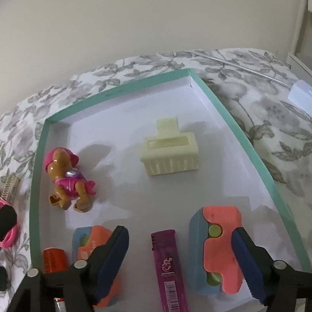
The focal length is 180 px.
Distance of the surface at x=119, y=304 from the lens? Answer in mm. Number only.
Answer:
111
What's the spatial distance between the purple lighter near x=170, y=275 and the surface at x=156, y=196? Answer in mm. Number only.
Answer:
73
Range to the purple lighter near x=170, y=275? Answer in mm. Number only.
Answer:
111
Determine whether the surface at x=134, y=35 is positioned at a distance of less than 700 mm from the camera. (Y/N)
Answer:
Y
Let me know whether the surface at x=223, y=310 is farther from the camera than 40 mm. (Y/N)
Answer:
Y
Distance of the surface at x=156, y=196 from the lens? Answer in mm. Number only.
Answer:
163
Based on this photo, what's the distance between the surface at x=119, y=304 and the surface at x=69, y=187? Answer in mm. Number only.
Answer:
118
